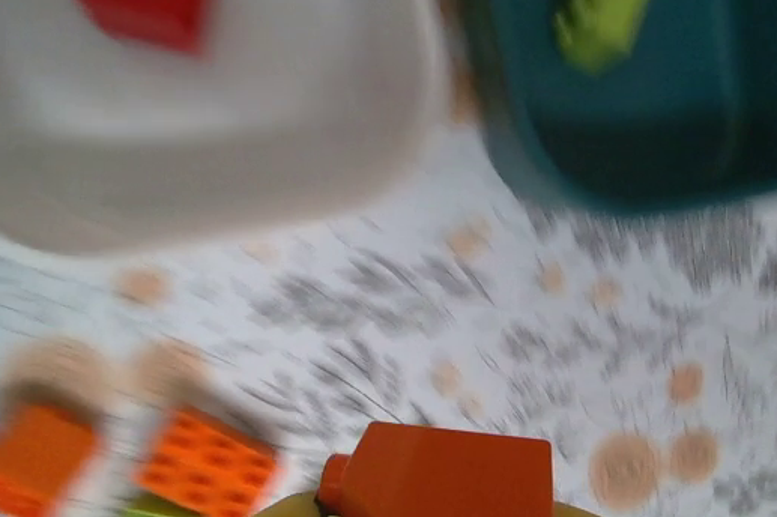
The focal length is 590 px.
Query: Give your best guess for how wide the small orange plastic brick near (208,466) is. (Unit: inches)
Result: Best guess: 1.7 inches.
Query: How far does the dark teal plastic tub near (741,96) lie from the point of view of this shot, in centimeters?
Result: Somewhere near 28.6 centimeters.
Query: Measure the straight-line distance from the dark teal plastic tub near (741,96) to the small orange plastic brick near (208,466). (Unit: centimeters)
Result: Close to 29.9 centimeters.
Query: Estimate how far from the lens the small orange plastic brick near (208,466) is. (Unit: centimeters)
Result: Approximately 22.8 centimeters.
